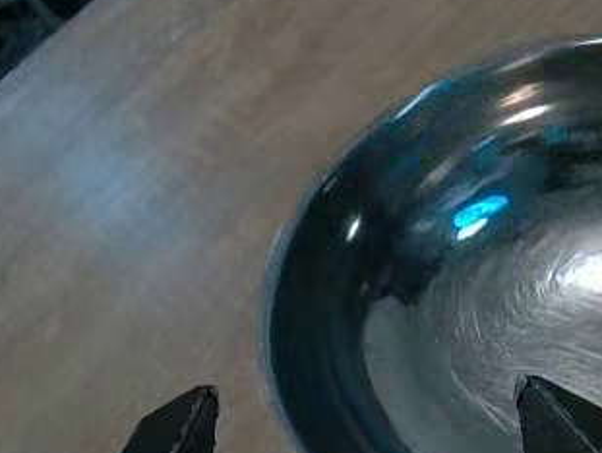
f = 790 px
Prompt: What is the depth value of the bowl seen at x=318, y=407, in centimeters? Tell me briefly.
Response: Looking through the camera, the bowl seen at x=318, y=407 is about 20.6 centimeters away.

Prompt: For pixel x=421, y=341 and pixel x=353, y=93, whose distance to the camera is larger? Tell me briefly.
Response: Of pixel x=421, y=341 and pixel x=353, y=93, the one with the larger depth is pixel x=353, y=93.

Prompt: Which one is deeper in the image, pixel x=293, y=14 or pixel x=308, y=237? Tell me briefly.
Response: Seen from the camera, of pixel x=308, y=237 and pixel x=293, y=14 the further one is pixel x=293, y=14.

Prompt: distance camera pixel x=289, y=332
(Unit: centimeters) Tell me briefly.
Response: The camera is separated from pixel x=289, y=332 by 21.4 centimeters.

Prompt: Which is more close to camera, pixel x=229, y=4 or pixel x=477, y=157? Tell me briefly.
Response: From the camera's viewpoint, the closer of pixel x=229, y=4 and pixel x=477, y=157 is pixel x=477, y=157.

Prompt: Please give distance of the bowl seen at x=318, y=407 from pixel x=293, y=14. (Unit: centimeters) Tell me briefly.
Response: The straight-line distance between the bowl seen at x=318, y=407 and pixel x=293, y=14 is 26.8 centimeters.

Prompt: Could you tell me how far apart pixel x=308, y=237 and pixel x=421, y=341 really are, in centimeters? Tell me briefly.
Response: Measured point to point, pixel x=308, y=237 and pixel x=421, y=341 are 4.5 centimeters apart.

